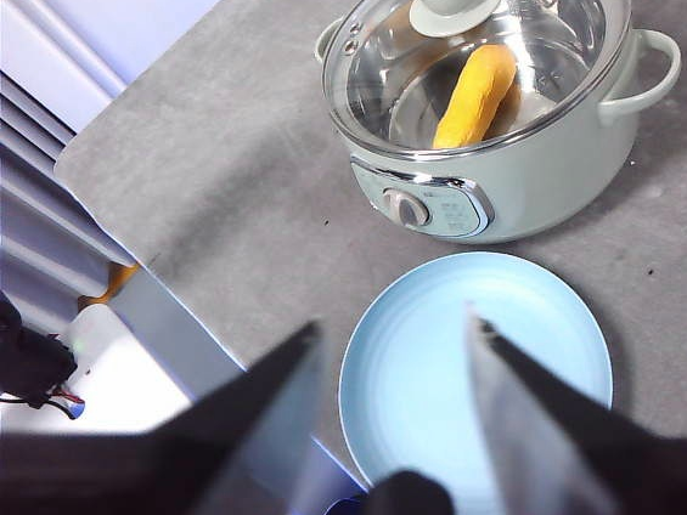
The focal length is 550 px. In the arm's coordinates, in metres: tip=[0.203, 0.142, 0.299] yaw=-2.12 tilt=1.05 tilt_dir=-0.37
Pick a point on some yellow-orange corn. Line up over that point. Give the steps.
Yellow-orange corn: at (477, 96)
Going straight down, the gripper lands: below the image
Gap right in the image ≈ 0.011 m
Gap up in the image ≈ 0.301 m
Image right, in the arm's axes = (cos(yaw), sin(yaw)) = (cos(-2.12), sin(-2.12)) = (-0.522, -0.853)
Image up, in the arm's axes = (-sin(yaw), cos(yaw)) = (0.853, -0.522)
Move = gap right · image right + gap up · image up = 0.011 · (-0.522, -0.853) + 0.301 · (0.853, -0.522) = (0.251, -0.167) m
New position = tip + move = (0.203, 0.142) + (0.251, -0.167) = (0.454, -0.025) m
Length of the move = √(0.251² + (-0.167)²) = 0.301 m
Already lined up (within 0.02 m)? 0.301 ≥ 0.02, so no
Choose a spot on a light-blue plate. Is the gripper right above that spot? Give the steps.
Light-blue plate: at (420, 360)
Going straight down, the gripper lands: below the image
Gap right in the image ≈ -0.068 m
Gap up in the image ≈ 0.118 m
Image right, in the arm's axes = (cos(yaw), sin(yaw)) = (cos(-2.12), sin(-2.12)) = (-0.522, -0.853)
Image up, in the arm's axes = (-sin(yaw), cos(yaw)) = (0.853, -0.522)
Move = gap right · image right + gap up · image up = -0.068 · (-0.522, -0.853) + 0.118 · (0.853, -0.522) = (0.136, -0.004) m
New position = tip + move = (0.203, 0.142) + (0.136, -0.004) = (0.339, 0.138) m
Length of the move = √(0.136² + (-0.004)²) = 0.136 m
Lined up (within 0.02 m)? 0.136 ≥ 0.02, so no
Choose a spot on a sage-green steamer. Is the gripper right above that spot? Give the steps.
Sage-green steamer: at (535, 177)
Going straight down, the gripper lands: below the image
Gap right in the image ≈ 0.044 m
Gap up in the image ≈ 0.198 m
Image right, in the arm's axes = (cos(yaw), sin(yaw)) = (cos(-2.12), sin(-2.12)) = (-0.522, -0.853)
Image up, in the arm's axes = (-sin(yaw), cos(yaw)) = (0.853, -0.522)
Move = gap right · image right + gap up · image up = 0.044 · (-0.522, -0.853) + 0.198 · (0.853, -0.522) = (0.146, -0.141) m
New position = tip + move = (0.203, 0.142) + (0.146, -0.141) = (0.349, 0.001) m
Length of the move = √(0.146² + (-0.141)²) = 0.203 m
Lined up (within 0.02 m)? 0.203 ≥ 0.02, so no
